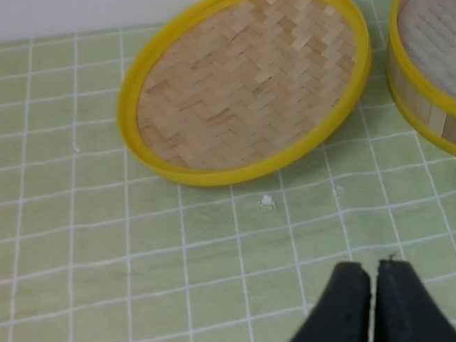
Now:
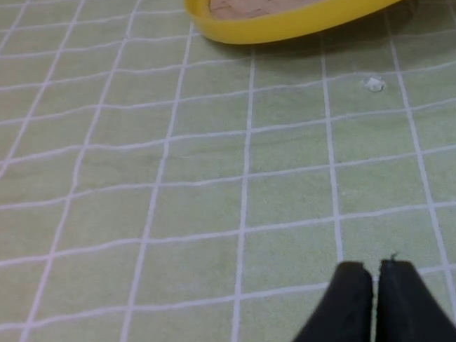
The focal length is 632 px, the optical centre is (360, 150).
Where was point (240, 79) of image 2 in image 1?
[171, 197]
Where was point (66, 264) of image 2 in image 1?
out of view
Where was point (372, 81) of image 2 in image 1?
[265, 199]
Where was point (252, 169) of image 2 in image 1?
[191, 281]
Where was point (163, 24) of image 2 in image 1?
[101, 136]
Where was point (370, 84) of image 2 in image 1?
[264, 203]
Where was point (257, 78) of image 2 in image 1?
[183, 195]
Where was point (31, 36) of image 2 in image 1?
out of view
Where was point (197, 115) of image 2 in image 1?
[145, 232]
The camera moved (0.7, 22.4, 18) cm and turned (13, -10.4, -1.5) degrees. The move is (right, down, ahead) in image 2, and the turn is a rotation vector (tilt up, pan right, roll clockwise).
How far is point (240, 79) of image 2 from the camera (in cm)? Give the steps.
Match in image 1: (171, 197)
Lens distortion: small
Without the rotation = (171, 197) rotated by (-13, 10.4, 1.5) degrees = (283, 338)
Parallax in y = 338 − 79 = 259 px
Pixels from centre = 338 − 150 = 188 px
Depth = (focal length × move down − pixels from centre × move ahead) / parallax = (632 × 22.4 − 188 × 18) / 259 = (14156.8 − 3384) / 259 = 10772.8 / 259 = 41.6 cm
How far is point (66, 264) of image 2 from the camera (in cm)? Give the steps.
Match in image 1: out of view, so can't triangulate
Estimated depth ≈ 31.1 cm
